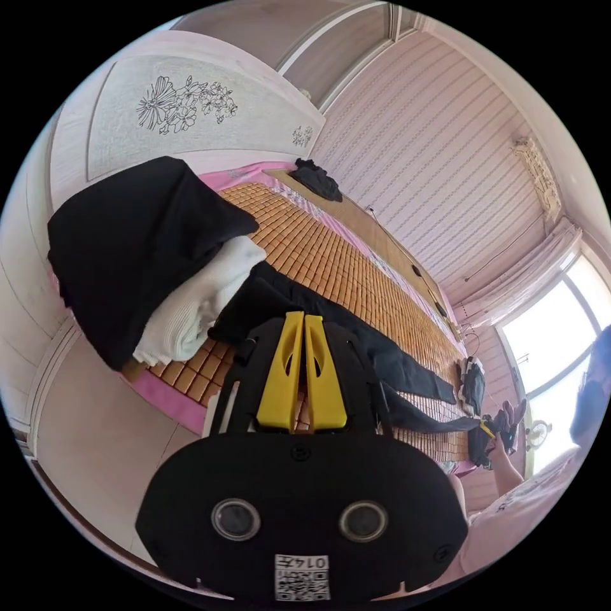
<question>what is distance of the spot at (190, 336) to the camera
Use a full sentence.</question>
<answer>The photo places the spot at (190, 336) at a depth of 17.5cm.</answer>
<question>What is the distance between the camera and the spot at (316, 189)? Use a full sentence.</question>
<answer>The spot at (316, 189) is at a depth of 111.2cm.</answer>
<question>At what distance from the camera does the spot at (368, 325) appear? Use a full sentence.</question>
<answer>The photo places the spot at (368, 325) at a depth of 56.8cm.</answer>
